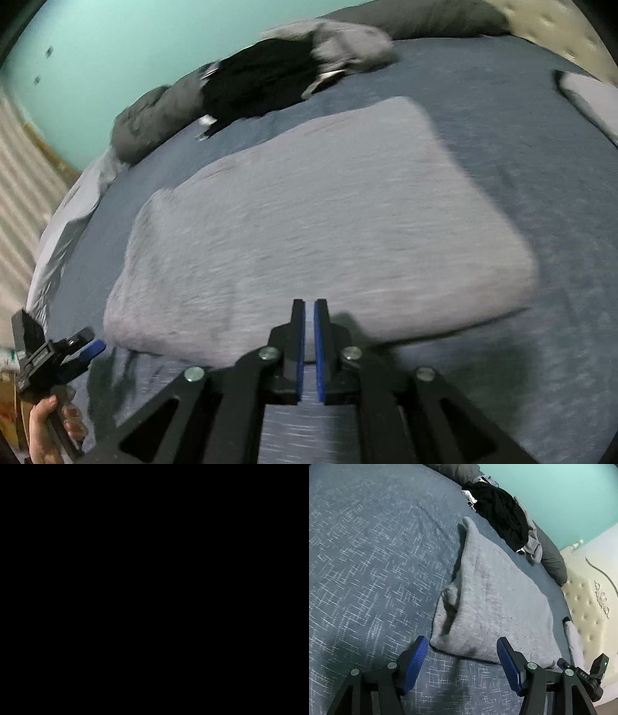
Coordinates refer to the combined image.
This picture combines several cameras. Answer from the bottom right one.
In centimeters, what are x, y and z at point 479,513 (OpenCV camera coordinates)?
(6.8, -31.7, 50.5)

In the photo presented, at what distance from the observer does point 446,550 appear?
0.756ft

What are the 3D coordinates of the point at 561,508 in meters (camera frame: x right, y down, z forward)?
(0.953, -0.825, 0.896)

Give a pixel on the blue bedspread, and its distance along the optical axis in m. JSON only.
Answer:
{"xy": [357, 565], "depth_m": 0.113}

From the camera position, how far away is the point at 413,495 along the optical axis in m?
0.259

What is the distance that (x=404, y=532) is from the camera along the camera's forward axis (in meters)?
0.183

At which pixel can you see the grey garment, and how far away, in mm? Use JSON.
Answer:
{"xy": [490, 605], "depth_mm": 184}

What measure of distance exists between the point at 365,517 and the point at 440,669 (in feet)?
0.750

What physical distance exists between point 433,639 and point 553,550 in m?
1.190

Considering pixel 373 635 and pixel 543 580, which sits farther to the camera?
pixel 543 580

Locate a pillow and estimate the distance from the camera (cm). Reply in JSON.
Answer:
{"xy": [553, 561], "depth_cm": 96.3}

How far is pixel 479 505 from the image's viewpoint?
1.690ft

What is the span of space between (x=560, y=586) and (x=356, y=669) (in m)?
1.495

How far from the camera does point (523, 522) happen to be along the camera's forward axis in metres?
0.604

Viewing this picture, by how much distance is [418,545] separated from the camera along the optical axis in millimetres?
191

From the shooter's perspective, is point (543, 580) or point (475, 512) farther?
point (543, 580)

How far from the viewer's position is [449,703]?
0.362ft

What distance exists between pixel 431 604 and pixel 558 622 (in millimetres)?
783

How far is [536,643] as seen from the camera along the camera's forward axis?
28.7 cm
